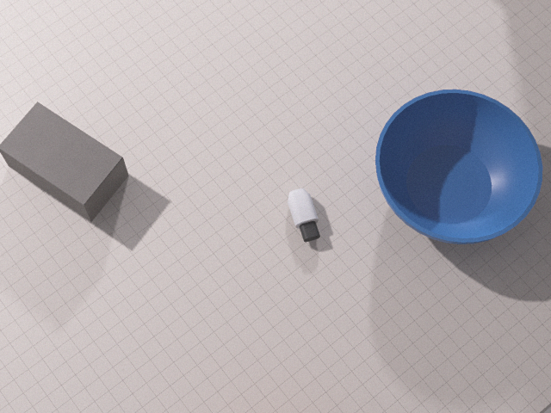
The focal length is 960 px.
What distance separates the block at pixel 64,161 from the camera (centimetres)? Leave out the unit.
68.1
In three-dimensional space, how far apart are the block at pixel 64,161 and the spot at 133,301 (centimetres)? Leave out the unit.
11.1
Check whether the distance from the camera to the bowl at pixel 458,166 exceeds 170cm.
no
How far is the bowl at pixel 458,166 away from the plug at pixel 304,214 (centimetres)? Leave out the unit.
12.4
